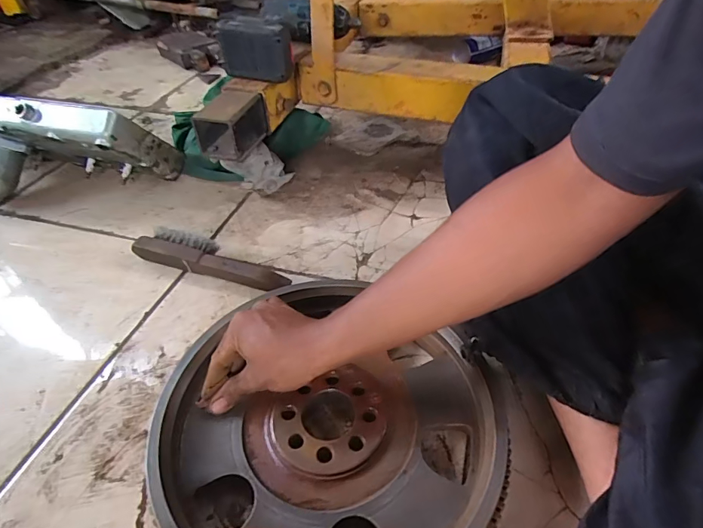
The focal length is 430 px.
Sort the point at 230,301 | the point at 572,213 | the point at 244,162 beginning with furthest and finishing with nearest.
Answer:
1. the point at 244,162
2. the point at 230,301
3. the point at 572,213

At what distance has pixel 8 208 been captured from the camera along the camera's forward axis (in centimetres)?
71.2

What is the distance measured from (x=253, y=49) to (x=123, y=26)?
106.8 centimetres

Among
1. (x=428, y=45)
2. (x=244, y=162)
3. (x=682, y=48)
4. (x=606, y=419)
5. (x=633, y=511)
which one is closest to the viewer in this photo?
(x=682, y=48)

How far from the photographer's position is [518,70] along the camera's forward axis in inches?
16.42

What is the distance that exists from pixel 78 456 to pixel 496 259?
424mm

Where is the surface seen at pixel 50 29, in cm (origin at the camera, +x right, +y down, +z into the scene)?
(-93.7, -73.0, 133.8)

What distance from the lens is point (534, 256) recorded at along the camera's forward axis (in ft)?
1.055

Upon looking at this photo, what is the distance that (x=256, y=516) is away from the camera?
1.144 feet

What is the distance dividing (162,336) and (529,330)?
0.408 meters

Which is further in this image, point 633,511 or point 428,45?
point 428,45

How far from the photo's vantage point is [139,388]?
46.4 cm

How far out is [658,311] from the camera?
0.385 meters

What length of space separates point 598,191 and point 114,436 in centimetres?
47.9

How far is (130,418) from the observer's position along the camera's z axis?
438mm

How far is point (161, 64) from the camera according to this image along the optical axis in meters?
1.212

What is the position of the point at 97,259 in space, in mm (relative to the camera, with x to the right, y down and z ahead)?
(-364, -7, 615)

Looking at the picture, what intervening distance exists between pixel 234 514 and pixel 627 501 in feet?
0.995

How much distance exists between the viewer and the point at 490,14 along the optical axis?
96.6cm

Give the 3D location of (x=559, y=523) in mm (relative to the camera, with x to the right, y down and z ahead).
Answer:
(172, 215, 355)

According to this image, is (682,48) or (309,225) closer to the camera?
(682,48)

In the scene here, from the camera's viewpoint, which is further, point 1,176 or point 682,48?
point 1,176

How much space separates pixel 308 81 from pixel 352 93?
8.2 cm
